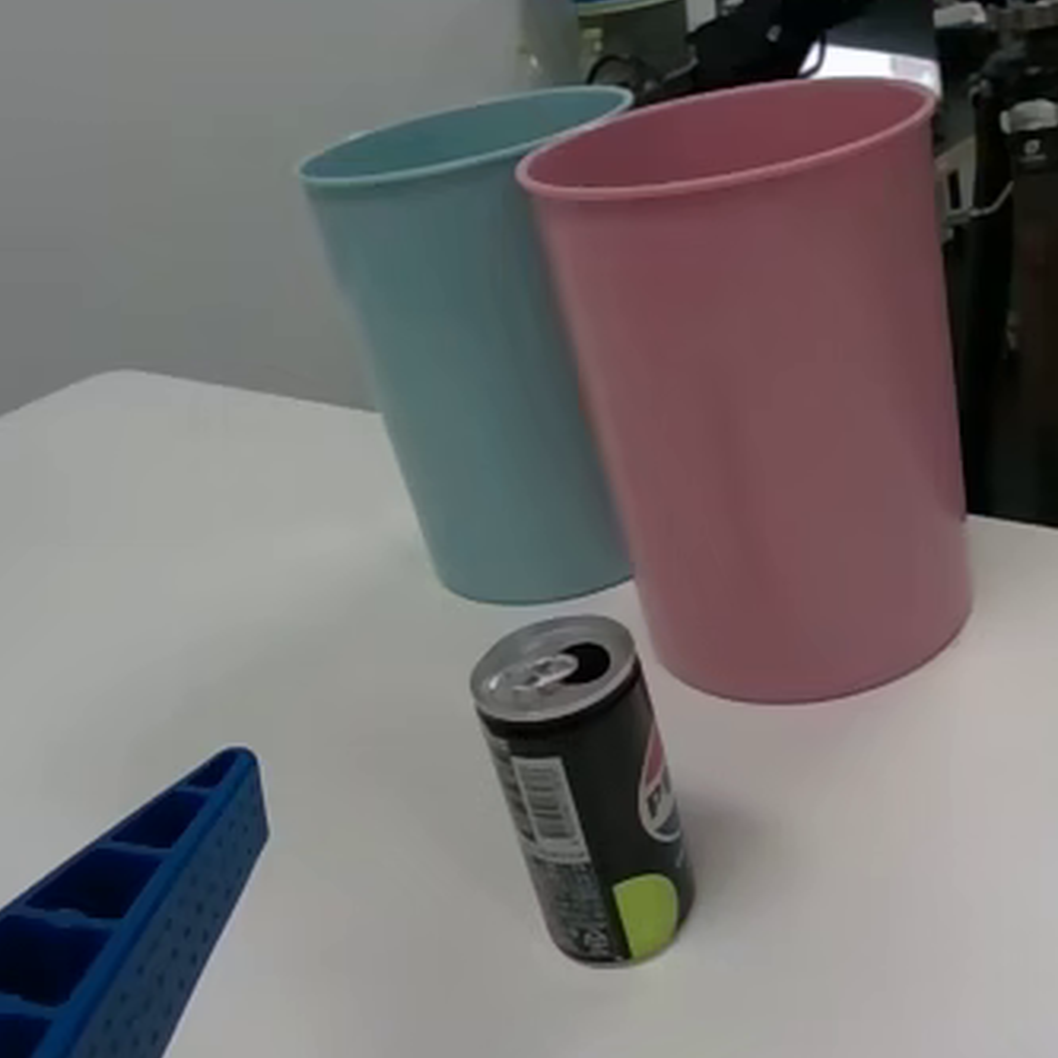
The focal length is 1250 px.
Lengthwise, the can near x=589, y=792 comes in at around 11.4 cm.
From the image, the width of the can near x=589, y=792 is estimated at 5.1 cm.
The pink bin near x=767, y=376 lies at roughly 44.7 cm from the camera.
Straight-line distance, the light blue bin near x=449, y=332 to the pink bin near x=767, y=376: 17.6 cm.
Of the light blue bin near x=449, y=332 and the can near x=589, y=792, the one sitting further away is the light blue bin.
